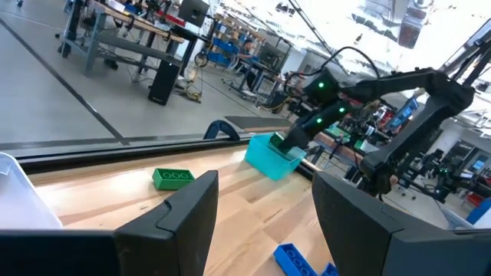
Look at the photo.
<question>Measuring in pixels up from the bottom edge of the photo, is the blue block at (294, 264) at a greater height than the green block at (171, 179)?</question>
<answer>no</answer>
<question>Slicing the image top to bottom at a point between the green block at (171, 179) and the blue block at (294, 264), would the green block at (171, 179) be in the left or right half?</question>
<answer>left</answer>
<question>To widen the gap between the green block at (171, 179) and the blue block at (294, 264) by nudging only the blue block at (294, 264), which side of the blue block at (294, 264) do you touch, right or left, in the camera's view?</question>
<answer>left</answer>
